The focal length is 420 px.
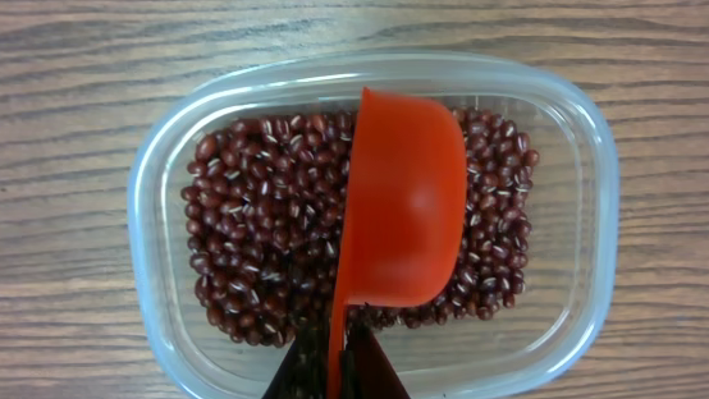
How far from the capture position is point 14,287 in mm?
194

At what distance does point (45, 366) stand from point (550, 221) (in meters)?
0.27

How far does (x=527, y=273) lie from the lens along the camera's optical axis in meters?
0.22

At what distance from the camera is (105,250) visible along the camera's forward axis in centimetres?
19.6

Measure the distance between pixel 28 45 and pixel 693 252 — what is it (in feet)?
1.14

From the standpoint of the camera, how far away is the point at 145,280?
0.415ft

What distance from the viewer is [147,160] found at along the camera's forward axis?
119mm

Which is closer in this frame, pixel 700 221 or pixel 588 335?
pixel 588 335

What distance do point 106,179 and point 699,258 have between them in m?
0.31

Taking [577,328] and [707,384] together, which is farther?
[707,384]

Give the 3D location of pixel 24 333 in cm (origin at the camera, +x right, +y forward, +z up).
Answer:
(-16.1, 19.9, -6.5)

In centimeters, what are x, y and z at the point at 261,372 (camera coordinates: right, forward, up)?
(-4.8, 21.5, -9.0)

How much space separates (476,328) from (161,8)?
0.725ft

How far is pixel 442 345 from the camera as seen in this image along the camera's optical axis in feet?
0.74

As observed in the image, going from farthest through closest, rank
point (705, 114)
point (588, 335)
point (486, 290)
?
point (705, 114) → point (486, 290) → point (588, 335)

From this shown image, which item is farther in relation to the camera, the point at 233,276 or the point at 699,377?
the point at 699,377

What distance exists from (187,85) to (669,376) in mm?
308

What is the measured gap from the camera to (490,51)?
199 millimetres

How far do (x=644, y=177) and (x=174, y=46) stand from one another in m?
0.24

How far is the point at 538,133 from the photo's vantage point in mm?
209

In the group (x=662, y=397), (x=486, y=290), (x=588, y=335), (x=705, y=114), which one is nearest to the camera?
(x=588, y=335)

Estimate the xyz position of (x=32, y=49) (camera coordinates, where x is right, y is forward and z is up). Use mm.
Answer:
(-141, 176, 66)

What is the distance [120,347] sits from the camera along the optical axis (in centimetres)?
20.6
